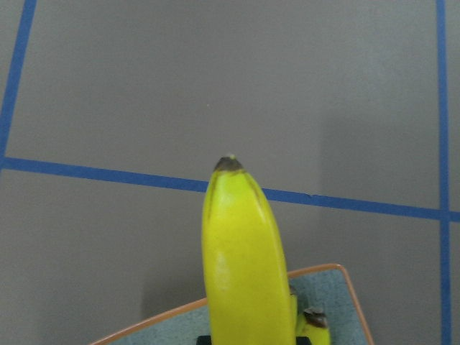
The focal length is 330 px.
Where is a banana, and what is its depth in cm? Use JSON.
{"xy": [246, 285], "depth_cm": 13.8}
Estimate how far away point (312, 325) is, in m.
0.20
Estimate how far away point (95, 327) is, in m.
0.27
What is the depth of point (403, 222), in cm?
29.8
